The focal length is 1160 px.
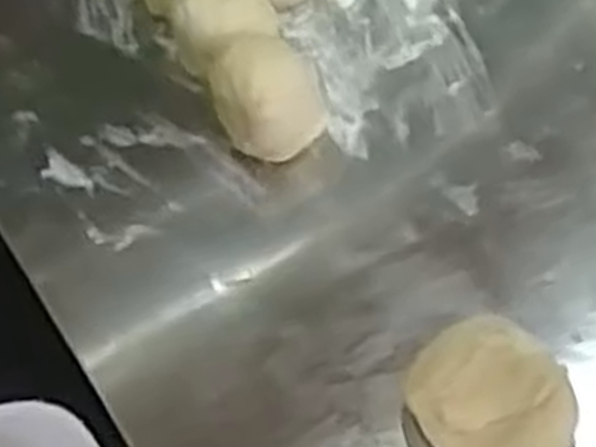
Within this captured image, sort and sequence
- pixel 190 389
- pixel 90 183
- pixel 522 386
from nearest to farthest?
1. pixel 522 386
2. pixel 190 389
3. pixel 90 183

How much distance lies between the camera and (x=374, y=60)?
0.63m

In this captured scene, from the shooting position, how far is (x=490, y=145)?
58.1 cm

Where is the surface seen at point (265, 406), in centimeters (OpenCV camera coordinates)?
(-1.4, 8.3, 53.6)

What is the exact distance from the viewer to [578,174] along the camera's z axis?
563 millimetres

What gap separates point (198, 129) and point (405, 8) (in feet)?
0.44

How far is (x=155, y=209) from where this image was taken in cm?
59.8

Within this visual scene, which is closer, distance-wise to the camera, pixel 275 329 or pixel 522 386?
pixel 522 386

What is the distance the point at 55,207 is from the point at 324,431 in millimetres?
194

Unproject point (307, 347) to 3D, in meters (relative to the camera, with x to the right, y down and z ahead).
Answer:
(0.005, 0.058, 0.545)

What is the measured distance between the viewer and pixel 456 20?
2.056 ft

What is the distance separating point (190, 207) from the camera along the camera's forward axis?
0.60 m

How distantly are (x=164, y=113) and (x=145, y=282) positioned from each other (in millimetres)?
99

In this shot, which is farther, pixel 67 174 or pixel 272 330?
pixel 67 174

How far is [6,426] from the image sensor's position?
0.37 m

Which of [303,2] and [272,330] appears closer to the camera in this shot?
[272,330]

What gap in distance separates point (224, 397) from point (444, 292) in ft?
0.37

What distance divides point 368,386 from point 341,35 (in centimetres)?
21.1

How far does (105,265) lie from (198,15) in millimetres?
132

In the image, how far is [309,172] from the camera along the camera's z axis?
23.57 inches

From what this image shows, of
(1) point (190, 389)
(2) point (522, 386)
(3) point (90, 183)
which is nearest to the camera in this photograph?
(2) point (522, 386)

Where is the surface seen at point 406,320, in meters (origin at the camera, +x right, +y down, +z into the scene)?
(0.051, 0.045, 0.542)

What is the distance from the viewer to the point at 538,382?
0.48 meters
